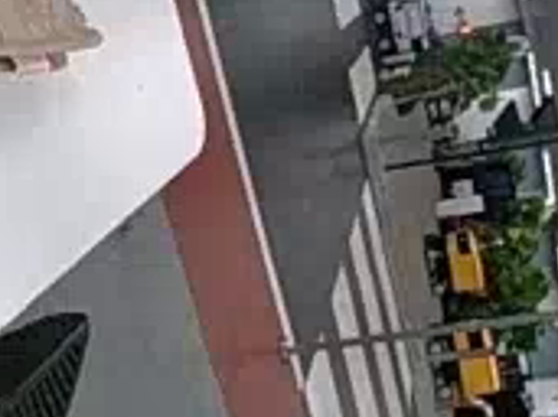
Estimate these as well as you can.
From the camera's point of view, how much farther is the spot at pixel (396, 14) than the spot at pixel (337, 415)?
5.13m.
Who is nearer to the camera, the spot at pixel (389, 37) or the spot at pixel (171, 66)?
The spot at pixel (171, 66).
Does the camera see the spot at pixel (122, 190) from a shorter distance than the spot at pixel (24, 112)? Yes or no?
No.
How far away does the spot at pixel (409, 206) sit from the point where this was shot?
8.97m.
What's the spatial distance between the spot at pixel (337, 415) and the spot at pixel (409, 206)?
5.06m.
